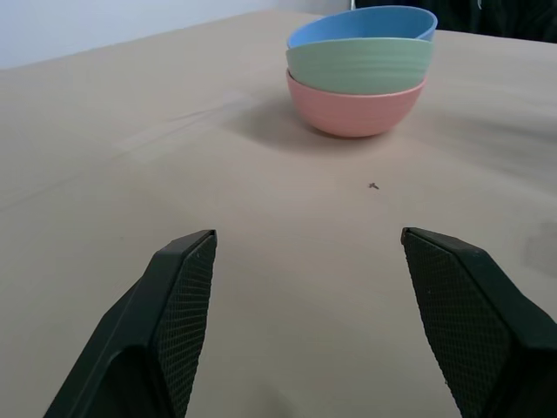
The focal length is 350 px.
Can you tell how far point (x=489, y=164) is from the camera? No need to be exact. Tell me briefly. The range from the camera to point (x=489, y=164) is 11 in.
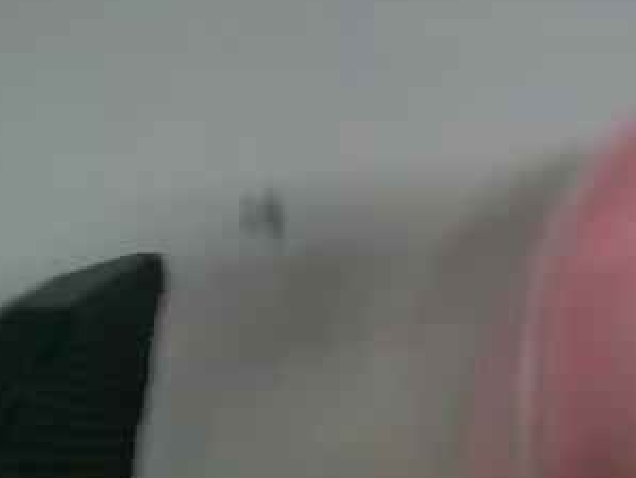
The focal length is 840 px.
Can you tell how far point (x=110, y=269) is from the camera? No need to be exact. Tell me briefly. The range from the camera to point (x=110, y=269) is 4 in.
